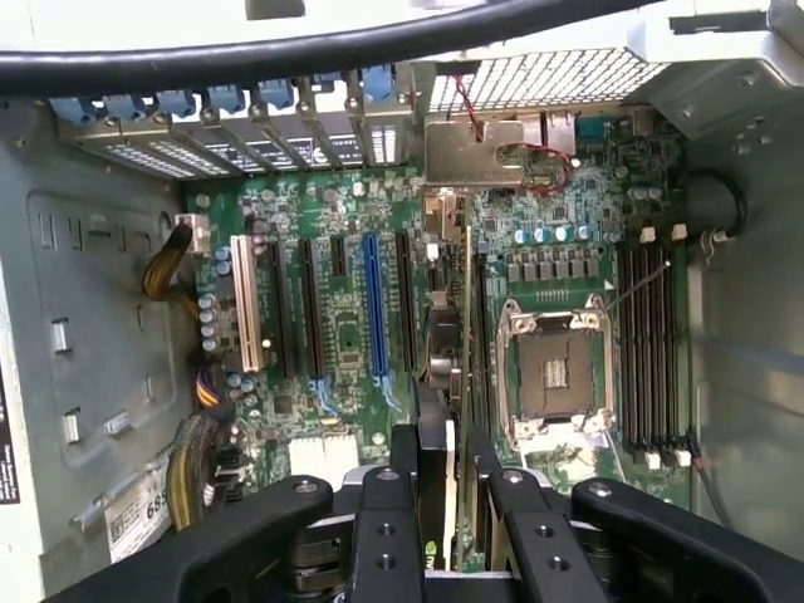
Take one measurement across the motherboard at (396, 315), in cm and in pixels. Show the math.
Actual size ~ 31.7 cm
Edges: (200, 320), (685, 310)
Apparent size = sqrt((685 - 200)**2 + (320 - 310)**2) = 485 px
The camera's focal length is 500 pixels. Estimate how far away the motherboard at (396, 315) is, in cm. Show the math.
Depth = focal length * actual size / apparent size = 500 * 31.7 / 485 = 32.7 cm
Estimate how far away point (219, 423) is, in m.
0.26
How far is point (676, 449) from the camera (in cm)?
32.3
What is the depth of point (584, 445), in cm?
32.2
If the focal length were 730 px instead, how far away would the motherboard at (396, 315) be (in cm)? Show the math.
Depth = focal length * actual size / apparent size = 730 * 31.7 / 485 = 47.7 cm
